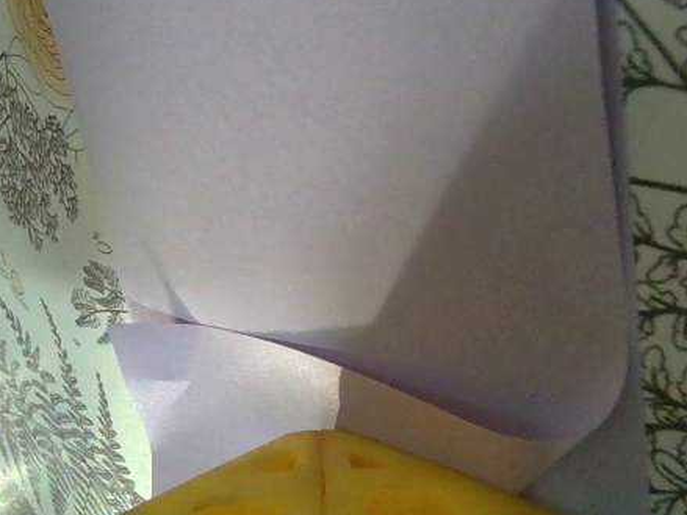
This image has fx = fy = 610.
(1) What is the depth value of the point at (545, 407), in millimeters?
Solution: 67 mm
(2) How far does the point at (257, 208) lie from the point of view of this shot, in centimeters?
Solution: 8.8 cm
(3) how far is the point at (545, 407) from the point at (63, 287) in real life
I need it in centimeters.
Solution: 12.0 cm
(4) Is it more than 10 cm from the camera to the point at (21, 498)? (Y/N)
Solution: Y
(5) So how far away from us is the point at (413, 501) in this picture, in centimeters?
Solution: 7.3 cm
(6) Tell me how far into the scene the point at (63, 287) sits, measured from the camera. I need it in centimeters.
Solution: 14.6 cm
